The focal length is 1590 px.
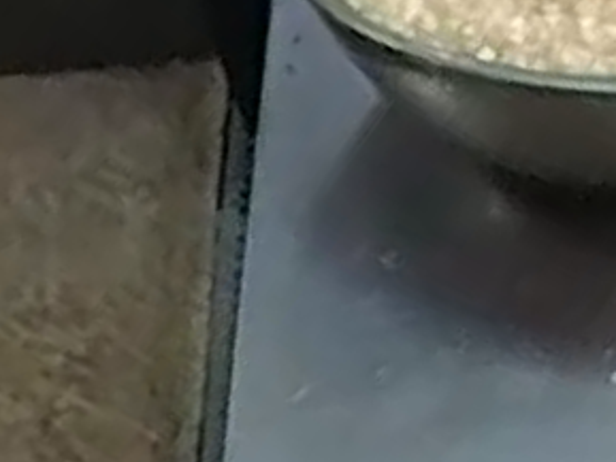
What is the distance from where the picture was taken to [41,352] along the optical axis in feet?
6.497

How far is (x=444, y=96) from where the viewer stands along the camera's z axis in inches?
24.52

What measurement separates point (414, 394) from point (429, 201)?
0.142 meters

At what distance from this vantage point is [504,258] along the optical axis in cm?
74.5

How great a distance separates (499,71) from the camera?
0.571m

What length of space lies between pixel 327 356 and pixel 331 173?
0.424 ft

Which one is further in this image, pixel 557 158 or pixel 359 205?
pixel 359 205

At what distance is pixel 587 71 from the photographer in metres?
0.557

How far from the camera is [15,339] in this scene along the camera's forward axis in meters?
2.011

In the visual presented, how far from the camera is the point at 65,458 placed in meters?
1.853

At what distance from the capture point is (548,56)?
22.15 inches

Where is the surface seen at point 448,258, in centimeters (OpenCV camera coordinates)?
(6.7, 1.3, 75.5)

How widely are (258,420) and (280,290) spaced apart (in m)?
0.083

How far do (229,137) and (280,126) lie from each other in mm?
1571

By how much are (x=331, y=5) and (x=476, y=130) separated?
2.93 inches

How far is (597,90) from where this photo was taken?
0.558 m

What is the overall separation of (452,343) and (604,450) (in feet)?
0.301

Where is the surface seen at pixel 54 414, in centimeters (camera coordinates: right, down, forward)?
(-29.3, 21.4, 189.2)

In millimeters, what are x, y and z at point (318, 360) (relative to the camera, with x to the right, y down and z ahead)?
(4, 54, 663)

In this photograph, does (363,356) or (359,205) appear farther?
(359,205)
